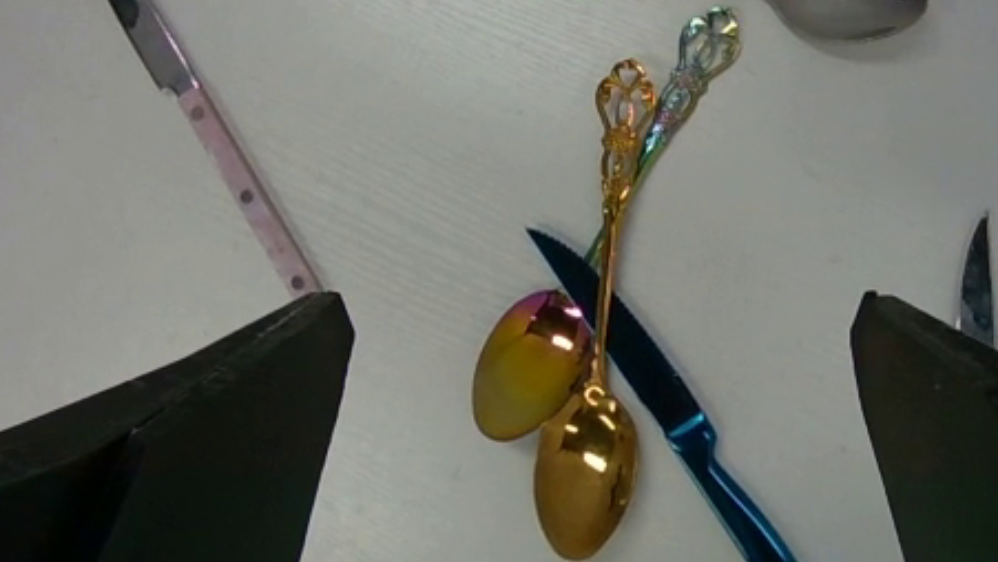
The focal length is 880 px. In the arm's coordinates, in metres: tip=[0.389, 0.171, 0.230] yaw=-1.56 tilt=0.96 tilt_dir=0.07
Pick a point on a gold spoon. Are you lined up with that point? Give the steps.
Gold spoon: at (587, 461)
Spot straight below the gripper: (654, 291)
Gap right in the image ≈ -0.027 m
Gap up in the image ≈ -0.068 m
Image right, in the arm's axes = (cos(yaw), sin(yaw)) = (cos(-1.56), sin(-1.56)) = (0.011, -1.000)
Image up, in the arm's axes = (-sin(yaw), cos(yaw)) = (1.000, 0.011)
Move = gap right · image right + gap up · image up = -0.027 · (0.011, -1.000) + (-0.068) · (1.000, 0.011) = (-0.068, 0.026) m
Target = tip + move = (0.389, 0.171) + (-0.068, 0.026) = (0.321, 0.197) m
Distance to move = √((-0.068)² + 0.026²) = 0.073 m
Lined up (within 0.02 m)? 0.073 ≥ 0.02, so no
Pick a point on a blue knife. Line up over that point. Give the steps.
Blue knife: at (702, 472)
Spot straight below the gripper: (654, 291)
Gap right in the image ≈ 0.019 m
Gap up in the image ≈ -0.075 m
Image right, in the arm's axes = (cos(yaw), sin(yaw)) = (cos(-1.56), sin(-1.56)) = (0.011, -1.000)
Image up, in the arm's axes = (-sin(yaw), cos(yaw)) = (1.000, 0.011)
Move = gap right · image right + gap up · image up = 0.019 · (0.011, -1.000) + (-0.075) · (1.000, 0.011) = (-0.075, -0.020) m
Target = tip + move = (0.389, 0.171) + (-0.075, -0.020) = (0.314, 0.151) m
Distance to move = √((-0.075)² + (-0.020)²) = 0.078 m
Lined up to begin with (within 0.02 m)? 0.078 ≥ 0.02, so no
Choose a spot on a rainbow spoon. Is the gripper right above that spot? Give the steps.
Rainbow spoon: at (525, 361)
Spot straight below the gripper: (654, 291)
Gap right in the image ≈ -0.052 m
Gap up in the image ≈ -0.027 m
Image right, in the arm's axes = (cos(yaw), sin(yaw)) = (cos(-1.56), sin(-1.56)) = (0.011, -1.000)
Image up, in the arm's axes = (-sin(yaw), cos(yaw)) = (1.000, 0.011)
Move = gap right · image right + gap up · image up = -0.052 · (0.011, -1.000) + (-0.027) · (1.000, 0.011) = (-0.028, 0.052) m
Target = tip + move = (0.389, 0.171) + (-0.028, 0.052) = (0.361, 0.223) m
Distance to move = √((-0.028)² + 0.052²) = 0.059 m
Lined up (within 0.02 m)? 0.059 ≥ 0.02, so no
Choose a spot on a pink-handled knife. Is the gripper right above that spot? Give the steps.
Pink-handled knife: at (204, 118)
Spot straight below the gripper: (654, 291)
Gap right in the image ≈ -0.205 m
Gap up in the image ≈ 0.080 m
Image right, in the arm's axes = (cos(yaw), sin(yaw)) = (cos(-1.56), sin(-1.56)) = (0.011, -1.000)
Image up, in the arm's axes = (-sin(yaw), cos(yaw)) = (1.000, 0.011)
Move = gap right · image right + gap up · image up = -0.205 · (0.011, -1.000) + 0.080 · (1.000, 0.011) = (0.078, 0.206) m
Target = tip + move = (0.389, 0.171) + (0.078, 0.206) = (0.467, 0.377) m
Distance to move = √(0.078² + 0.206²) = 0.220 m
Lined up (within 0.02 m)? 0.220 ≥ 0.02, so no
